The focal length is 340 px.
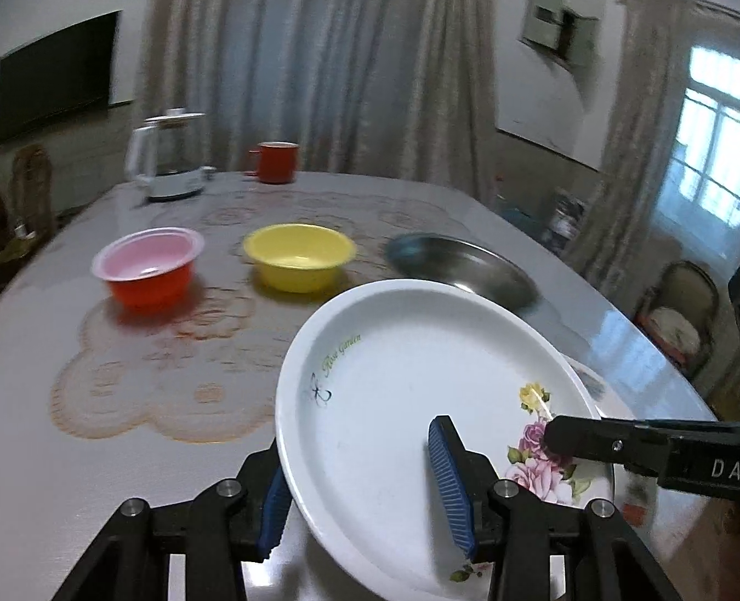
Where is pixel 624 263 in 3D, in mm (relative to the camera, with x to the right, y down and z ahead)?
(1814, -312, 1900)

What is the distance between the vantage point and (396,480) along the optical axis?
0.11 meters

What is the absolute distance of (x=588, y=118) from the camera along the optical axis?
2.12 m

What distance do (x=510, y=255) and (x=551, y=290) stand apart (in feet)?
0.38

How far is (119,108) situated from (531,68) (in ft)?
8.87

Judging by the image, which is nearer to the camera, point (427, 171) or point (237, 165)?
point (237, 165)

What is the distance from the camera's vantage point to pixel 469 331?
6.75 inches

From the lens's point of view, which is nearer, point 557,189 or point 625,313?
point 625,313

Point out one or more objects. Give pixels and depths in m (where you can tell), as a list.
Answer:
- yellow bowl (299, 264)
- red bowl (147, 272)
- red mug (273, 162): 0.667 m
- steel bowl (462, 269): 0.408 m
- white kettle (166, 162): 0.526 m
- table (13, 445)

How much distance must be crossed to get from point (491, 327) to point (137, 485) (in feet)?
0.75

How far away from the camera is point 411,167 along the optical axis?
1.85 metres

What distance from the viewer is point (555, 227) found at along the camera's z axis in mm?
2412

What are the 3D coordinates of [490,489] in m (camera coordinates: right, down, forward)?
(0.032, 0.048, 0.073)

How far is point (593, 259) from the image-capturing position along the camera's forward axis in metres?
2.11

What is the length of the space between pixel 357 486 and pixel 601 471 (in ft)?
0.37

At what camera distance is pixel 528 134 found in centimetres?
216.8

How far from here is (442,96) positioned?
1.60 metres

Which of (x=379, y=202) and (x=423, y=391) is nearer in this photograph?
(x=423, y=391)
